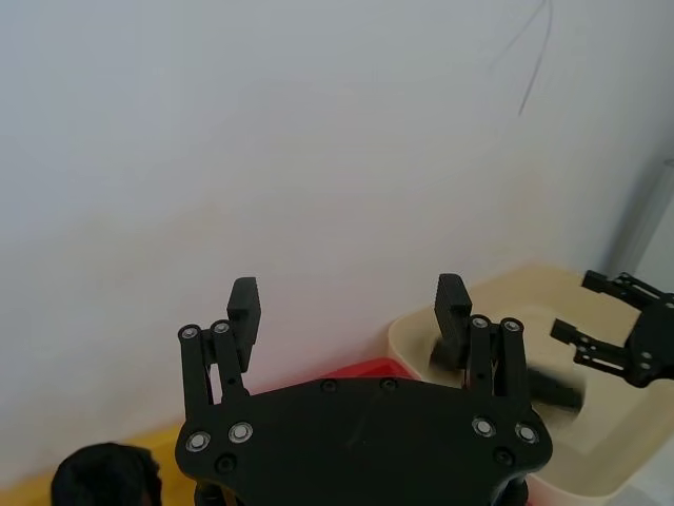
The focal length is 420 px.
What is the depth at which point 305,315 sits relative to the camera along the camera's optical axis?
0.383 m

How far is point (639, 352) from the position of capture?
0.309 metres

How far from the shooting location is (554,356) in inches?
23.10

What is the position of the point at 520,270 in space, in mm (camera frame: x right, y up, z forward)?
(286, -24, 640)

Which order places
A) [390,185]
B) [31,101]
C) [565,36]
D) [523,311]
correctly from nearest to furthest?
[31,101] → [390,185] → [565,36] → [523,311]

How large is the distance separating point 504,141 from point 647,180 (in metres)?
0.587

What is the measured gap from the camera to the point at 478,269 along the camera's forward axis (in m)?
0.560

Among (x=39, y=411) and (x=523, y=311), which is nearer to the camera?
(x=39, y=411)

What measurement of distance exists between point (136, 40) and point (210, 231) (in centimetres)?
12.1

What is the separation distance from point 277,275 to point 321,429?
0.243 meters

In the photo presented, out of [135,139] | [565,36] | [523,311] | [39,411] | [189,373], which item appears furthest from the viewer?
[523,311]

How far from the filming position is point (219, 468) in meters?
0.098

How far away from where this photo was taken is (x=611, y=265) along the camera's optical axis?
0.942m

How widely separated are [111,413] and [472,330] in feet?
0.876

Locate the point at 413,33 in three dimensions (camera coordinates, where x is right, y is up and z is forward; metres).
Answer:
(0.060, 0.170, 0.317)

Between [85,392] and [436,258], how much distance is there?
0.364 m

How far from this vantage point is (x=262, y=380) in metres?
0.380

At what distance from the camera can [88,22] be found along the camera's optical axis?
0.644 feet

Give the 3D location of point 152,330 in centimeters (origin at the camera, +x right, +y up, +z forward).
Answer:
(-12.8, -5.3, 28.8)

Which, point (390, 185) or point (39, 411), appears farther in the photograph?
point (390, 185)

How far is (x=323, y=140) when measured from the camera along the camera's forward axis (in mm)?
313

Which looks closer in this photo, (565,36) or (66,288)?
(66,288)

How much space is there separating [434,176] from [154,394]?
0.315m
